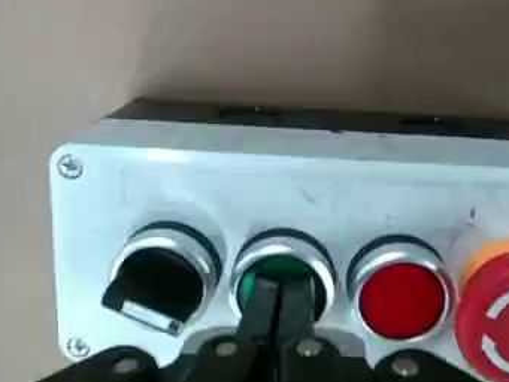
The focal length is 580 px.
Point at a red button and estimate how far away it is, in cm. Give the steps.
Position in the image: (402, 293)
Endpoints: (358, 301), (444, 301)
Span in the image = 444 - 358 = 86 px
Real span: about 2.3 cm
Depth = focal length * real span / span in the image = 580 * 2.3 / 86 = 15.5 cm
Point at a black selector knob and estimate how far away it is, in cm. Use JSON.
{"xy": [158, 273], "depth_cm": 15.5}
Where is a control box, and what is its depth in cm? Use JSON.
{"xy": [341, 261], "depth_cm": 16.6}
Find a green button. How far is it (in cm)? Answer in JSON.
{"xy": [282, 270], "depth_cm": 15.8}
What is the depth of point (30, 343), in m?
0.25
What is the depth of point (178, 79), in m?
0.22
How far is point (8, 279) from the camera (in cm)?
24.2
